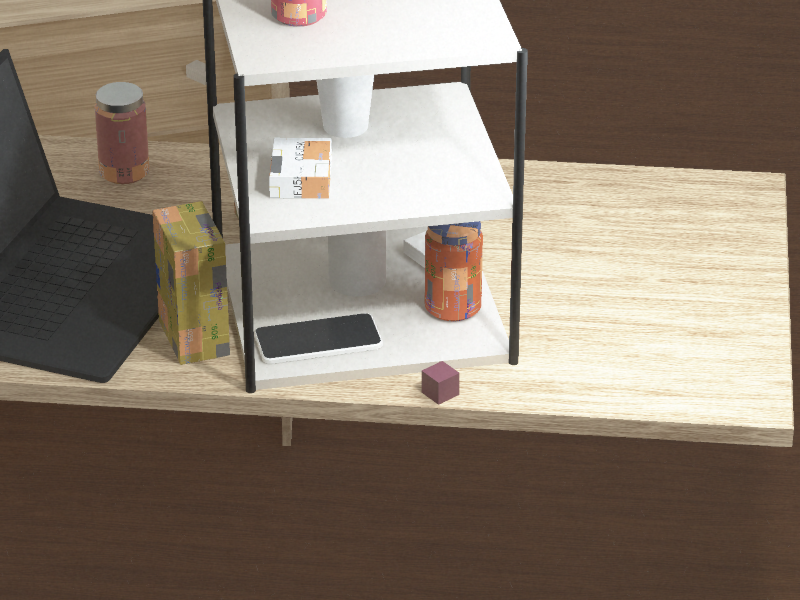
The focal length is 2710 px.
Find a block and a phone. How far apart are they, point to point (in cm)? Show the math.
Block: pixel (440, 382), depth ≈ 318.1 cm
Phone: pixel (317, 338), depth ≈ 327.3 cm
Gap across the image ≈ 15.5 cm
Depth gap = 327.3 − 318.1 = 9.2 cm
Distance = √(gap across the image² + depth gap²) = √(15.5² + 9.2²) = 18.0 cm
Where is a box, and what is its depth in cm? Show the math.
Location: (301, 168)
Edges: (270, 168), (330, 168)
Size in the image = 330 − 270 = 60 px
Actual size ≈ 7.0 cm
Distance from the camera = focal length × actual size / size in the image = 2710 × 7.0 / 60 = 316.2 cm
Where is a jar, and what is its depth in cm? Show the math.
Location: (453, 270)
Edges: (425, 271), (481, 271)
Size in the image = 481 − 425 = 56 px
Actual size ≈ 6.8 cm
Distance from the camera = focal length × actual size / size in the image = 2710 × 6.8 / 56 = 329.1 cm
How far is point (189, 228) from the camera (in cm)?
321.6
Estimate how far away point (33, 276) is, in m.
3.402
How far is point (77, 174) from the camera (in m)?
3.632
